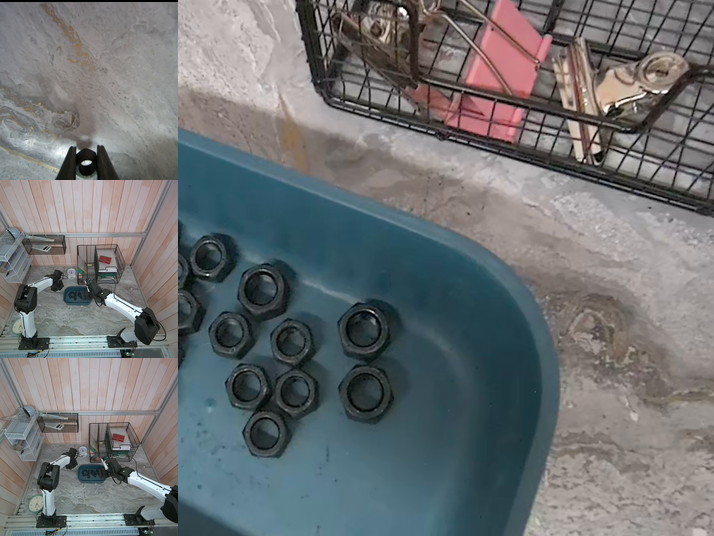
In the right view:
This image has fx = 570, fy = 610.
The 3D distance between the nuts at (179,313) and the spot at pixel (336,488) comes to 0.10 metres.
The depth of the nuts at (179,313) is 0.24 metres.
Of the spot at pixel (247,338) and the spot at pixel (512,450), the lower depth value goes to the spot at pixel (512,450).
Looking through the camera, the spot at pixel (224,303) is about 0.24 metres away.
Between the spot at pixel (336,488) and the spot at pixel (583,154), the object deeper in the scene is the spot at pixel (583,154).
